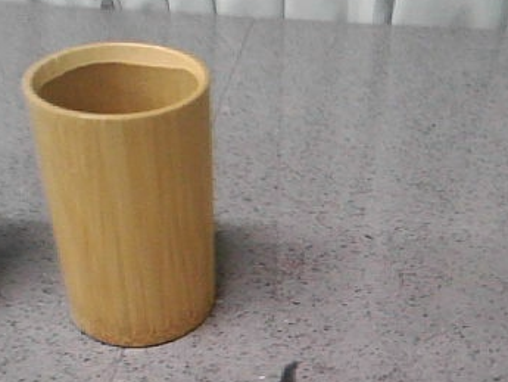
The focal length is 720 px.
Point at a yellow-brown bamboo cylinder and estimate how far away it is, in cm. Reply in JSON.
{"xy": [109, 176], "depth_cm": 30.8}
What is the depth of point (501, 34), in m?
0.714
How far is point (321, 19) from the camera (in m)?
0.742
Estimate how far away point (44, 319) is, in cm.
38.8
